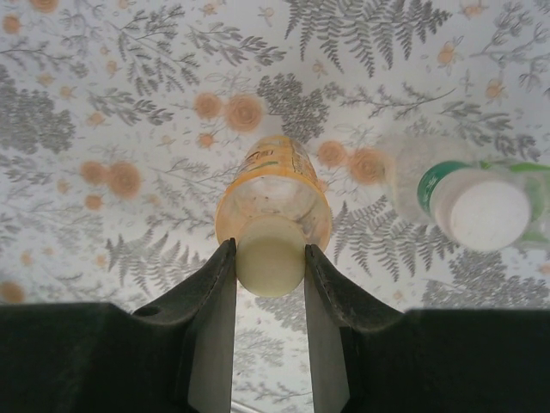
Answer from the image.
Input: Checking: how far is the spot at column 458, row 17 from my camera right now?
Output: The spot at column 458, row 17 sits about 12.6 inches away.
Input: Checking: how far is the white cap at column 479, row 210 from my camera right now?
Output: The white cap at column 479, row 210 sits about 6.6 inches away.
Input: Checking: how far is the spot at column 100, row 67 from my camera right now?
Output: The spot at column 100, row 67 sits about 15.2 inches away.
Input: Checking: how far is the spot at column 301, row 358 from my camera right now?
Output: The spot at column 301, row 358 sits about 17.5 inches away.
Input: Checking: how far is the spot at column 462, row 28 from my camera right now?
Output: The spot at column 462, row 28 sits about 12.6 inches away.
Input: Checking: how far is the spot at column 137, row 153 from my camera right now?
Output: The spot at column 137, row 153 sits about 16.0 inches away.
